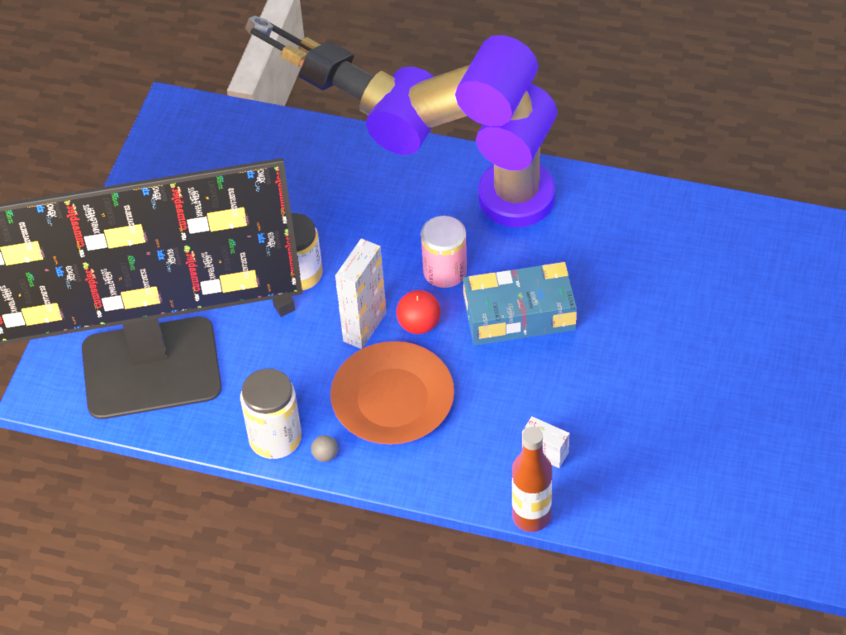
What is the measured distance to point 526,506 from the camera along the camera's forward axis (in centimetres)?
298.6

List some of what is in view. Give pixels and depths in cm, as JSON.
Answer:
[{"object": "box", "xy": [520, 303], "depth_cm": 322.2}]

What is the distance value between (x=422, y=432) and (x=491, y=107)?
0.535m

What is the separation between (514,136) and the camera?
3.217m

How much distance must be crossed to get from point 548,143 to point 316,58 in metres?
1.462

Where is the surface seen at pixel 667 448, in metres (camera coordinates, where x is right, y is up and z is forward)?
(0.388, -0.208, 3.126)

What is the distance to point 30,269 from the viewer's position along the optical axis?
2.987m

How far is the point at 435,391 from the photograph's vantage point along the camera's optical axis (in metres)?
3.195

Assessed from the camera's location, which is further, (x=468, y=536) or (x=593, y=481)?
(x=468, y=536)

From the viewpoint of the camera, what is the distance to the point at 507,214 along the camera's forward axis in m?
3.374

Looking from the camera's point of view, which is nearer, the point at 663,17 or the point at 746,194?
the point at 746,194

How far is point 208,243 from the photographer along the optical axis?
301.5cm

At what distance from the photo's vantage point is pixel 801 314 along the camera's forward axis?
10.724 ft

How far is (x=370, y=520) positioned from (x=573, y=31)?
1.465 m

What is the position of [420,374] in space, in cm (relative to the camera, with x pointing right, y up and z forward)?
(-0.3, -9.2, 321.9)

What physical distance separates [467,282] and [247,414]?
44.8 centimetres

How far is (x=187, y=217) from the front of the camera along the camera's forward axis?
2958 mm

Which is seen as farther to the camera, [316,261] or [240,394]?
[316,261]
